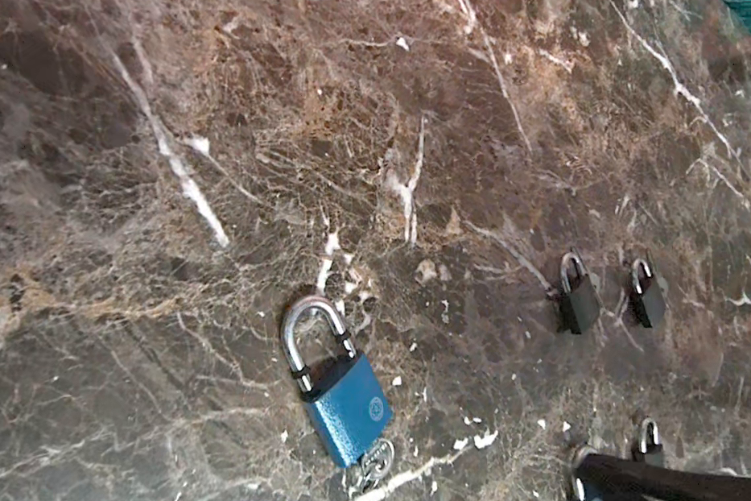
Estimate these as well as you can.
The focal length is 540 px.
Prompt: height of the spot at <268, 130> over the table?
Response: about 0.0 centimeters

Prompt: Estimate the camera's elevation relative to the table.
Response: about 21.4 centimeters

